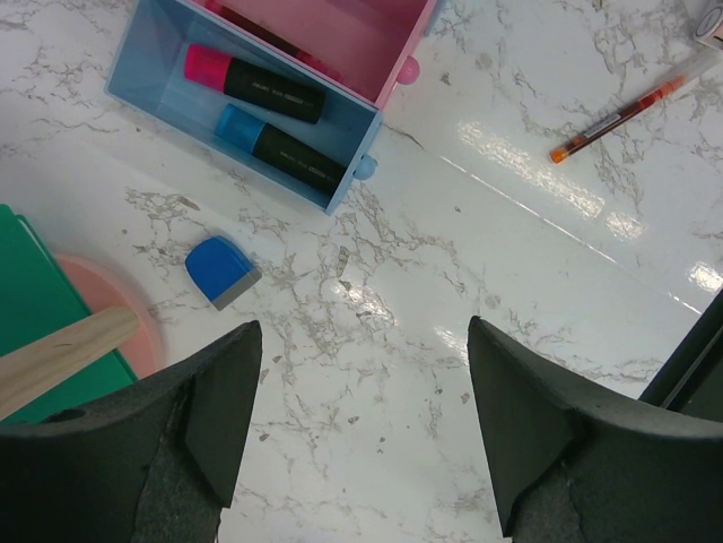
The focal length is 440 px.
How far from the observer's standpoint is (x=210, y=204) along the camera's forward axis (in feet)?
1.21

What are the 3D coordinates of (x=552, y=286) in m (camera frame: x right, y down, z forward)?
(0.160, 0.012, 0.383)

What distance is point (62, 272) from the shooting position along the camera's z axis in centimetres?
34.9

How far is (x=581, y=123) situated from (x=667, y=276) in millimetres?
153

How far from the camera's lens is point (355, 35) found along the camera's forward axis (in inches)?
13.27

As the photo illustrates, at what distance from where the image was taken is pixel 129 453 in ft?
0.22

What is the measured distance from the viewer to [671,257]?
0.38 metres

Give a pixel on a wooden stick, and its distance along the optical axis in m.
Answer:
(62, 353), 0.274 m

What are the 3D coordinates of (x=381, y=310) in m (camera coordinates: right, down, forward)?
(0.011, 0.033, 0.387)

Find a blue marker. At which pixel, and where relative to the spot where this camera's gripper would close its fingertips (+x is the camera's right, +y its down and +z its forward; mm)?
(282, 145), offset (-64, -116, 190)

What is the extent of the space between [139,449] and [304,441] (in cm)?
36.7

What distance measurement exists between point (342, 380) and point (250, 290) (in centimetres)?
11.5

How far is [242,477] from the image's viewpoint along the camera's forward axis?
421mm

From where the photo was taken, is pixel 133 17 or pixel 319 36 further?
pixel 319 36

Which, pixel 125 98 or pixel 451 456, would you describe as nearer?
pixel 125 98

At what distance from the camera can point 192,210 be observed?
0.37 m

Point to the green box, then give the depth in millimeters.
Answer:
(33,306), 350 millimeters

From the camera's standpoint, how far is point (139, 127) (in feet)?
1.17

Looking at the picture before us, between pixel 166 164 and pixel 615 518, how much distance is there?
14.97 inches

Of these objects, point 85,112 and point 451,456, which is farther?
point 451,456
